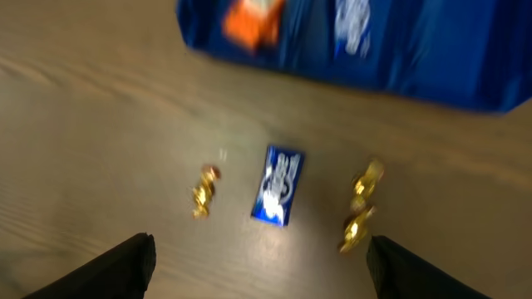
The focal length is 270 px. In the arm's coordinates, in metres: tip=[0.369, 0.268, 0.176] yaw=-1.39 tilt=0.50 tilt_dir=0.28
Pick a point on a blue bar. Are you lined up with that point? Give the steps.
Blue bar: at (278, 186)
Where the gripper would land: (275, 184)
Gap right in the image ≈ 0.003 m
Gap up in the image ≈ -0.002 m
Image right, in the arm's axes = (cos(yaw), sin(yaw)) = (cos(-1.39), sin(-1.39)) = (0.180, -0.984)
Image up, in the arm's axes = (-sin(yaw), cos(yaw)) = (0.984, 0.180)
Move = gap right * image right + gap up * image up = 0.003 * (0.180, -0.984) + (-0.002) * (0.984, 0.180) = (-0.001, -0.003) m
New position = tip + move = (0.369, 0.268) + (-0.001, -0.003) = (0.368, 0.265) m
Length of the move = sqrt((-0.001)^2 + (-0.003)^2) = 0.003 m
Lined up (within 0.02 m)? 0.003 < 0.02, so yes
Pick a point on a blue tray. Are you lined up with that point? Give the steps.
Blue tray: at (432, 75)
Where the gripper would land: (275, 184)
Gap right in the image ≈ 0.156 m
Gap up in the image ≈ 0.114 m
Image right, in the arm's axes = (cos(yaw), sin(yaw)) = (cos(-1.39), sin(-1.39)) = (0.180, -0.984)
Image up, in the arm's axes = (-sin(yaw), cos(yaw)) = (0.984, 0.180)
Move = gap right * image right + gap up * image up = 0.156 * (0.180, -0.984) + 0.114 * (0.984, 0.180) = (0.140, -0.133) m
New position = tip + move = (0.369, 0.268) + (0.140, -0.133) = (0.509, 0.135) m
Length of the move = sqrt(0.140^2 + (-0.133)^2) = 0.193 m
Lined up (within 0.02 m)? 0.193 >= 0.02, so no
